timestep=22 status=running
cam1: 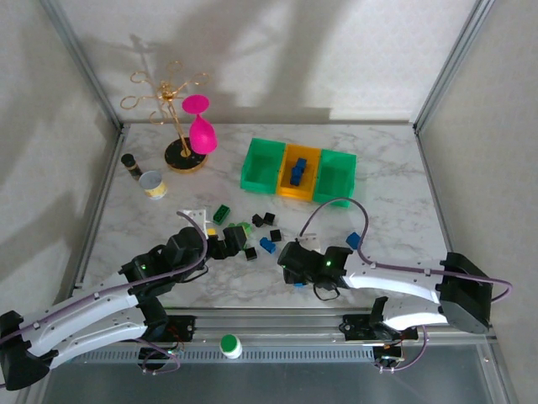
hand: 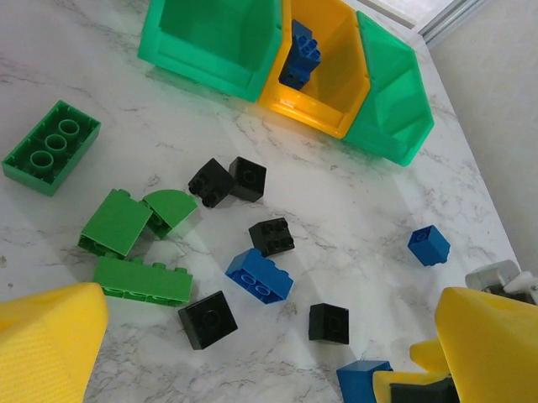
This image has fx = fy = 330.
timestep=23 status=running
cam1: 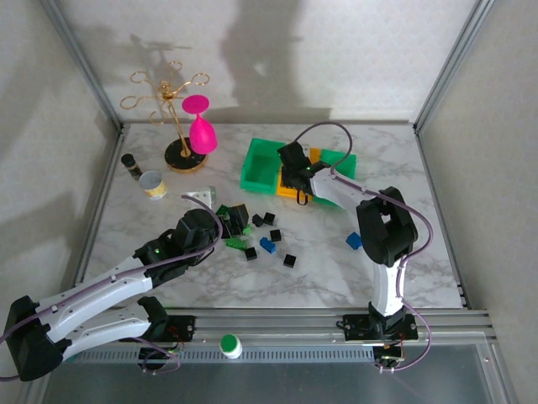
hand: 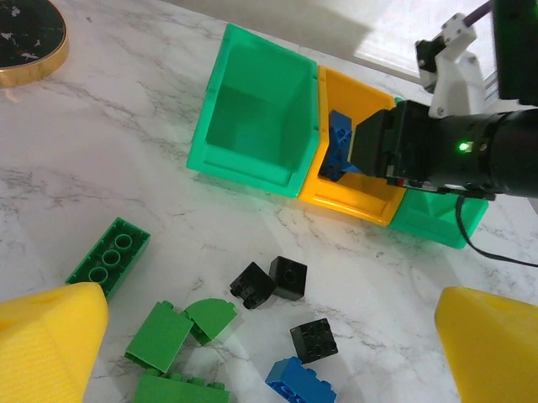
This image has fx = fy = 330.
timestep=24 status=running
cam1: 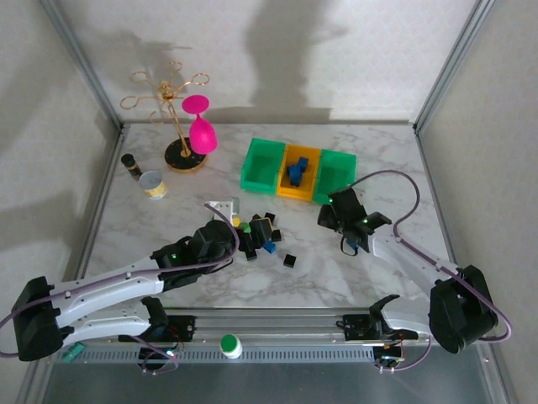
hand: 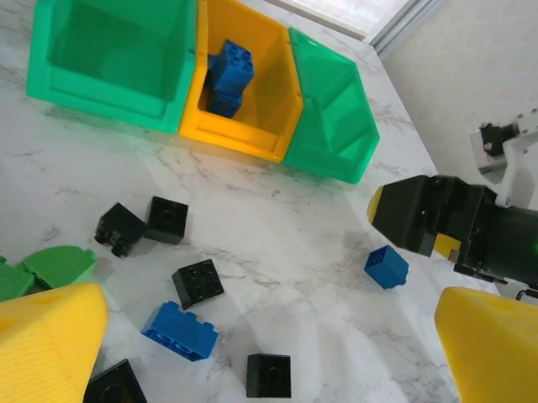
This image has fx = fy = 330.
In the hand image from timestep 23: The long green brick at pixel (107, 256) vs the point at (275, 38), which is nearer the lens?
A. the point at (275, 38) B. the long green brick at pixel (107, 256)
B. the long green brick at pixel (107, 256)

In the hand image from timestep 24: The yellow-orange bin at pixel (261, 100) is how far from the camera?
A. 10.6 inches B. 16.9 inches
B. 16.9 inches

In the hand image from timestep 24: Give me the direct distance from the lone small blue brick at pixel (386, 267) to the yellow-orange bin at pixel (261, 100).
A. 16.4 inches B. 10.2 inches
B. 10.2 inches

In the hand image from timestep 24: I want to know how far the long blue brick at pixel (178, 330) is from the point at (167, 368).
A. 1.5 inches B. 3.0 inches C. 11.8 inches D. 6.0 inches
A. 1.5 inches

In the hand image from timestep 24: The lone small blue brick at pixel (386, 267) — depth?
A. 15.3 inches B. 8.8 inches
A. 15.3 inches

